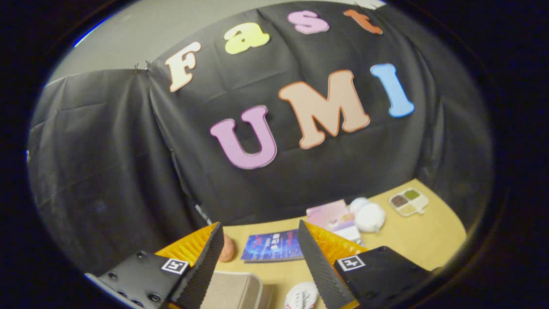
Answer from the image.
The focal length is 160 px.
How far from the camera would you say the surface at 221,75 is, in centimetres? 65.1 centimetres from the camera.
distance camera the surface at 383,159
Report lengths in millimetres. I'd say 636 millimetres.
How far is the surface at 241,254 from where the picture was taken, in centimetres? I'd estimate 51.8 centimetres.
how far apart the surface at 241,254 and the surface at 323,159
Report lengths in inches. Roughly 23.4 inches in a straight line.
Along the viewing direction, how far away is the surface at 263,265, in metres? Close to 0.435 metres.
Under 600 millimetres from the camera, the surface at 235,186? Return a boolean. False
